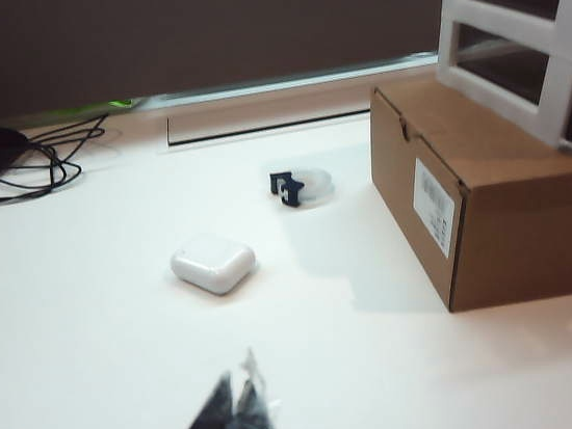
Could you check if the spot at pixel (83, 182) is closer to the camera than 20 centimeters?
No
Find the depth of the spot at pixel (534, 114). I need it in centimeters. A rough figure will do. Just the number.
28
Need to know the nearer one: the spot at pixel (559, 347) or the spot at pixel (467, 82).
spot at pixel (559, 347)
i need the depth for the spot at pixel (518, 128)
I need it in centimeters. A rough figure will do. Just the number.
30
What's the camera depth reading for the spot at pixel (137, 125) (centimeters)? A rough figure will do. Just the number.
61
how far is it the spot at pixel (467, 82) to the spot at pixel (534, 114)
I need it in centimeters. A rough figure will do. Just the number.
7
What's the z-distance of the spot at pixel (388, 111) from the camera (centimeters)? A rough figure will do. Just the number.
35
